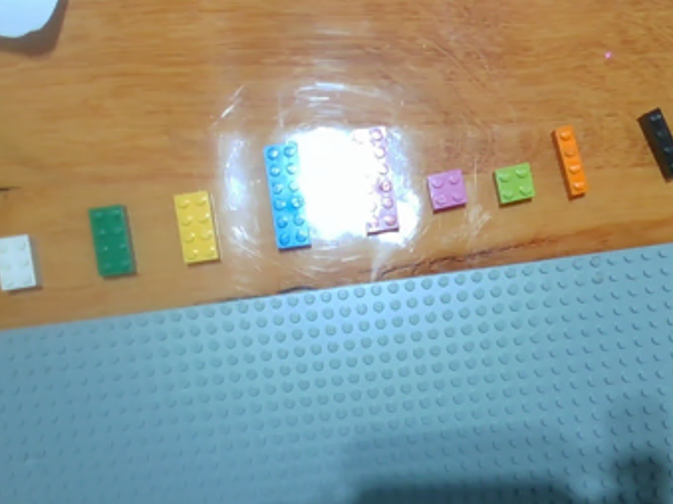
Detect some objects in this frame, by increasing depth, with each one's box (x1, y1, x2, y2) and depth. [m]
1. yellow lego brick: [175, 190, 220, 264]; 0.418 m
2. orange lego brick: [554, 125, 588, 198]; 0.419 m
3. blue lego brick: [264, 143, 312, 250]; 0.420 m
4. green lego brick: [89, 206, 135, 278]; 0.420 m
5. green lego brick: [494, 163, 534, 204]; 0.421 m
6. pink lego brick: [427, 171, 469, 212]; 0.421 m
7. pink lego brick: [353, 127, 399, 234]; 0.426 m

